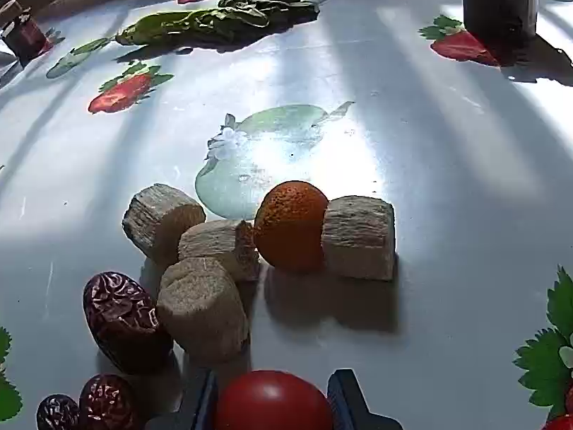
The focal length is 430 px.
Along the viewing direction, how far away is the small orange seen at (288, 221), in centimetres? Roughly 14.5cm
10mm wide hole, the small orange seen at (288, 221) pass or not No
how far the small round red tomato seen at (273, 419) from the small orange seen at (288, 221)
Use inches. Roughly 2.7in
